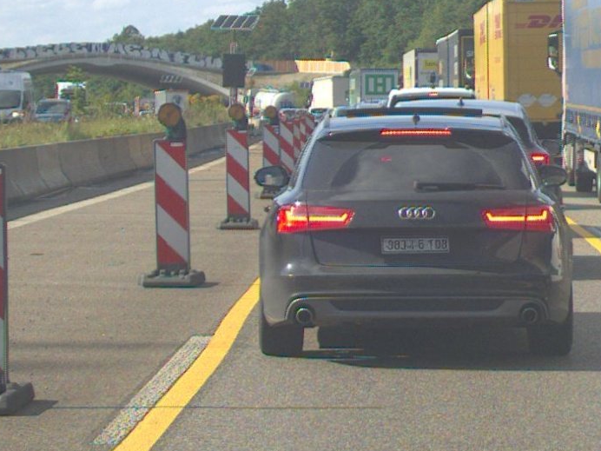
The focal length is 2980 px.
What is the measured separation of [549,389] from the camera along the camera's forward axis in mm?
15986

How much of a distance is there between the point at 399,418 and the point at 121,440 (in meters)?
1.51

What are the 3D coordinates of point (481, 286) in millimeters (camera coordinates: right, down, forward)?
(1009, 337, 16599)

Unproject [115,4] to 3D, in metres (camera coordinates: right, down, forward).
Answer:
(-0.92, -1.09, 14.83)

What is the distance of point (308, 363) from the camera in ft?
56.7

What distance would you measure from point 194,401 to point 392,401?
3.29 feet

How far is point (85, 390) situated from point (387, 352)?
293cm

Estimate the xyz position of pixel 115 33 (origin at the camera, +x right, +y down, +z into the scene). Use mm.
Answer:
(-924, -950, 14893)

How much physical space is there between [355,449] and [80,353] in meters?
5.25

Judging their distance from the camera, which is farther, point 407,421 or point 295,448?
point 407,421

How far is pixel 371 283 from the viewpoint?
16.7 m

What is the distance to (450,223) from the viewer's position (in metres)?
16.7

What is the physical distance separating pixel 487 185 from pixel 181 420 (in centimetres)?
370

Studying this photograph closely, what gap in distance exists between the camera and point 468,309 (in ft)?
54.7

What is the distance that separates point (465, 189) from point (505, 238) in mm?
358

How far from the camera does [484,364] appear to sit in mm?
17299

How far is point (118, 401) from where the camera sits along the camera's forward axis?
15116mm

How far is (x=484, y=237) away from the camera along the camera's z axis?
16.6m

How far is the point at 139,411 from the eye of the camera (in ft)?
48.3
